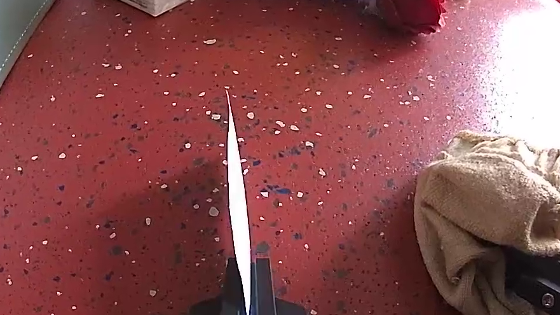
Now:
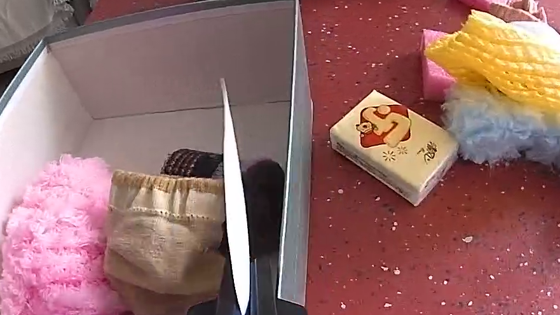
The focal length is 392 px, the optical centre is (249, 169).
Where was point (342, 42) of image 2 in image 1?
out of view
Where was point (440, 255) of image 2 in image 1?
[173, 53]
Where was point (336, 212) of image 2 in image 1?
[73, 28]
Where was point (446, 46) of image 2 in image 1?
out of view
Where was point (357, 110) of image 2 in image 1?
out of view
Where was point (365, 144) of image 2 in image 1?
out of view
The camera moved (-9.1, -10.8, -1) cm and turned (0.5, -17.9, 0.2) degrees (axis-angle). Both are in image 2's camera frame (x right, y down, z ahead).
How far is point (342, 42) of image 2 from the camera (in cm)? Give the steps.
In image 1: out of view, so can't triangulate
Estimated depth ~ 33.7 cm
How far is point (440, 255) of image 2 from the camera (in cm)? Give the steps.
In image 1: (173, 53)
Lens distortion: too large to triangulate
Estimated depth ~ 20.6 cm
